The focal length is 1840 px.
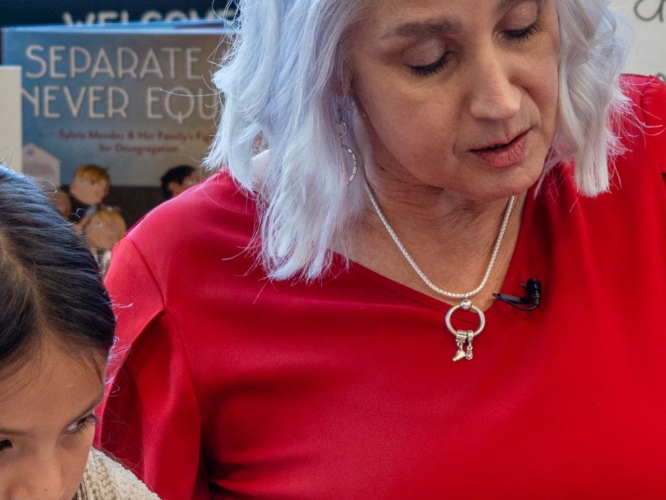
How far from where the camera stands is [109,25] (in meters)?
2.42

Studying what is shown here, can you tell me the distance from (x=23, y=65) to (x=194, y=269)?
62 cm

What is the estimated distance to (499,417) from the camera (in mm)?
1635

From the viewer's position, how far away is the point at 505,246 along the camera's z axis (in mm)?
1749

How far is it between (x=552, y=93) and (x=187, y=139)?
740 millimetres

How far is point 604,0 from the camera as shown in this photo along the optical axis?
1730mm

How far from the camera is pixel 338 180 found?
1.71 m

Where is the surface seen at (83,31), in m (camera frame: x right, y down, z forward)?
(-0.30, -0.26, 2.27)

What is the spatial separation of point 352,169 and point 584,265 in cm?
24

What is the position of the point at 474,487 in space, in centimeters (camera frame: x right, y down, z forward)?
(12, 21, 162)

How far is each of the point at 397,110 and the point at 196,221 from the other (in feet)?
0.83

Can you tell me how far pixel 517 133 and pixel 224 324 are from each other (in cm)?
33

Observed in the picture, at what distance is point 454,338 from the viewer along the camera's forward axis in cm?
168

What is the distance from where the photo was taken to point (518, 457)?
1621 millimetres

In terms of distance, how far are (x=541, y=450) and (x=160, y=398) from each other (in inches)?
14.1

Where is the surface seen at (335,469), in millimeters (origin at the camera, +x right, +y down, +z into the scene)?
(3, 197, 1643)

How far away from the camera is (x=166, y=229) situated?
177 centimetres

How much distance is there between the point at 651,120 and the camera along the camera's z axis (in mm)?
1812
